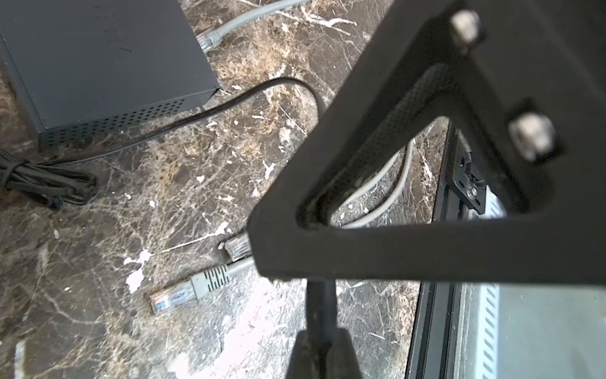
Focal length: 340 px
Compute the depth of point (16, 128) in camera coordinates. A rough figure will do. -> Its depth is about 18 cm.
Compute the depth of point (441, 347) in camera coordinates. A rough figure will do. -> Its depth is about 33 cm.
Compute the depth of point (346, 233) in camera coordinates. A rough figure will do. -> Its depth is about 7 cm.
